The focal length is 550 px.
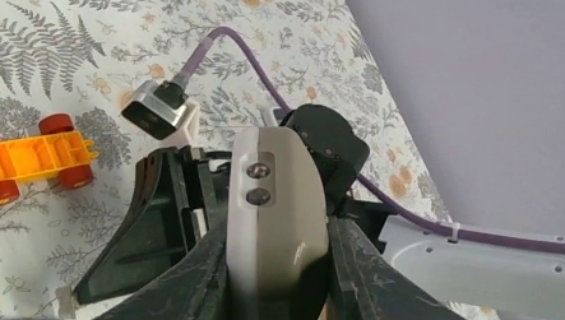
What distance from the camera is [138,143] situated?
547 mm

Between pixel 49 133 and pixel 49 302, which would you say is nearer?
pixel 49 302

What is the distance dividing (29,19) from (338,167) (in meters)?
0.33

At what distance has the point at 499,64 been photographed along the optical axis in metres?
0.84

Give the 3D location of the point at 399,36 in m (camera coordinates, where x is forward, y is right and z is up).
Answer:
(0.936, 0.202, 0.212)

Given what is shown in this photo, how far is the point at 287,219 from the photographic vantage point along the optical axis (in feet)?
0.37

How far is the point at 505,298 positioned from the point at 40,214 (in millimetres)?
373

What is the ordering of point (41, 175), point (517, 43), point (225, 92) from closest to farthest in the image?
point (41, 175), point (225, 92), point (517, 43)

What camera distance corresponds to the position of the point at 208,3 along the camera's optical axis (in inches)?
27.91

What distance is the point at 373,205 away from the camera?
482 mm

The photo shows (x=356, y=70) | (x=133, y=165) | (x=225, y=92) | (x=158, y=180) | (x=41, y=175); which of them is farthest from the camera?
(x=356, y=70)

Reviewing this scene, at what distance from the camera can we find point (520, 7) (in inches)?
31.58

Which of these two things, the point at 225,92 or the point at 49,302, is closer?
the point at 49,302

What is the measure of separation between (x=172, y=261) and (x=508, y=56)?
0.64m

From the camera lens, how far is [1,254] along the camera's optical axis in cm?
42.0

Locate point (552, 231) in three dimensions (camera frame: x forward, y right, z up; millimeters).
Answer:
(827, 416, -110)

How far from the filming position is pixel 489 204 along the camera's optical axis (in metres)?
0.88

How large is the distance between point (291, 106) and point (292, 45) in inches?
4.53

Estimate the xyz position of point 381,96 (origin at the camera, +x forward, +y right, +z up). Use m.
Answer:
(0.913, 0.167, 0.107)

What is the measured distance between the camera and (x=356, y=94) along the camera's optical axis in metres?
0.86

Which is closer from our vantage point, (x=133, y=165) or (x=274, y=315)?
(x=274, y=315)

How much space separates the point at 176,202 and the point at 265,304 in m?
0.31

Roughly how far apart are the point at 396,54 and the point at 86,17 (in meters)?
0.55
